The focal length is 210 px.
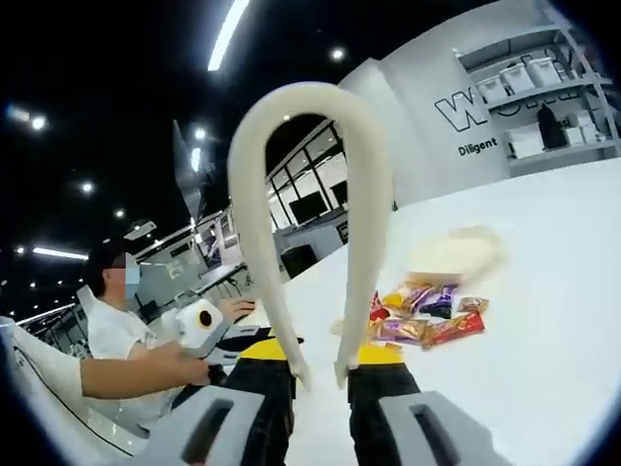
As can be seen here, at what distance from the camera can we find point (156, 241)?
4.266 meters

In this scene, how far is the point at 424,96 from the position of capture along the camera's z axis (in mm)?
1991

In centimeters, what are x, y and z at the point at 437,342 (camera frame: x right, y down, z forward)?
(15.6, 13.4, 20.4)

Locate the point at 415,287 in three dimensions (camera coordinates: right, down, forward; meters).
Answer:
(0.185, 0.094, 0.334)

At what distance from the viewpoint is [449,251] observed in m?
0.396

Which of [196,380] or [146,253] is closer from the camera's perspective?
[196,380]

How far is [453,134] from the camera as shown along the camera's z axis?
1950 mm

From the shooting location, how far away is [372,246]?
0.047m

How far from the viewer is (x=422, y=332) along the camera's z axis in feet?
0.748

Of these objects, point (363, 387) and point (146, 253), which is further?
point (146, 253)

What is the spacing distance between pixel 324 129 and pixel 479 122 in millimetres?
2872

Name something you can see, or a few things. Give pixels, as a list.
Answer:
- table [548,294]

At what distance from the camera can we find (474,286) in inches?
10.25

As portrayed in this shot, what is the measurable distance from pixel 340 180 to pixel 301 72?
2.211 m

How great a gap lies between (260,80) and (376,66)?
59.14 inches

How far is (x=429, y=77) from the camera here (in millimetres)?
1818

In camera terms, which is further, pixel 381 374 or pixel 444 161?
pixel 444 161

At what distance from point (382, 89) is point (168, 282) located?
5566mm
